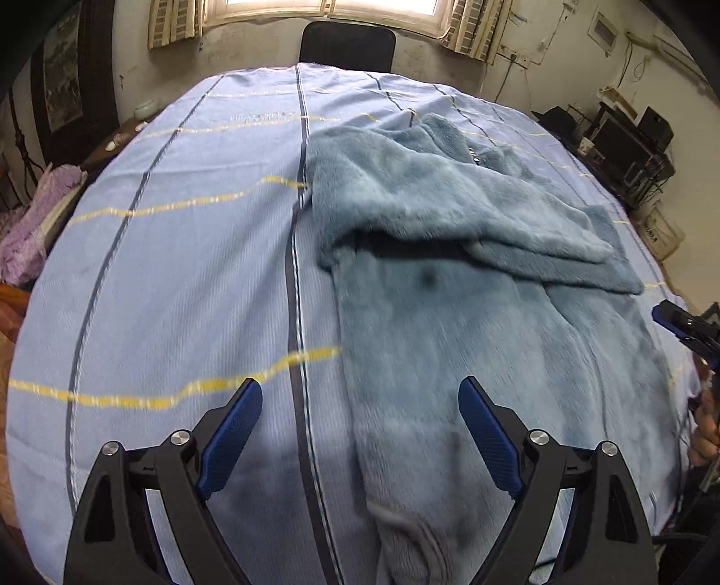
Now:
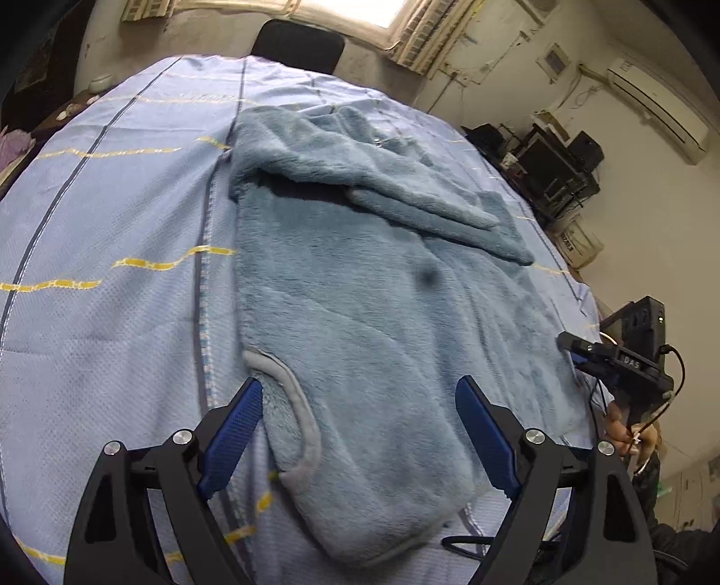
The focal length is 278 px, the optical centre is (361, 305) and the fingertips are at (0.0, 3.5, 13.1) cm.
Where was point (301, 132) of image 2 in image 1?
[391, 159]
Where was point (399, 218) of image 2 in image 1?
[525, 271]
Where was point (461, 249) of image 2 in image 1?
[582, 296]
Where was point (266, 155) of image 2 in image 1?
[361, 212]
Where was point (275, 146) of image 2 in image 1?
[368, 194]
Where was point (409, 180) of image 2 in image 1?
[526, 213]
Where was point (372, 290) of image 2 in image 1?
[505, 389]
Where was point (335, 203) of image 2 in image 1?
[451, 259]
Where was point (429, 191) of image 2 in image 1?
[550, 229]
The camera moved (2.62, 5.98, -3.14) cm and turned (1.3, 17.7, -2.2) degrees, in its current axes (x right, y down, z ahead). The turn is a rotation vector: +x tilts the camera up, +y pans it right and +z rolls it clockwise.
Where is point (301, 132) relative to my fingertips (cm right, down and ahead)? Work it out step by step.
In image 1: (391, 159)
Lens distortion: too large to triangulate
Estimated depth ≈ 23.2 cm
Right of the camera ≈ -6.0 cm
Down from the camera ≈ -17.2 cm
From the fingertips = (right, down, depth) - fingertips = (-6.0, -17.2, 23.2) - (0.0, 3.5, 13.1) = (-6.0, -20.7, 10.1) cm
Would closing now pinch that exact spot? no
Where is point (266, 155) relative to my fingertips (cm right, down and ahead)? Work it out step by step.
In image 1: (361, 212)
Lens distortion: too large to triangulate
Estimated depth ≈ 16.9 cm
Right of the camera ≈ -6.8 cm
Down from the camera ≈ -10.7 cm
From the fingertips = (right, down, depth) - fingertips = (-6.8, -10.7, 16.9) - (0.0, 3.5, 13.1) = (-6.8, -14.2, 3.8) cm
Would closing now pinch that exact spot? no
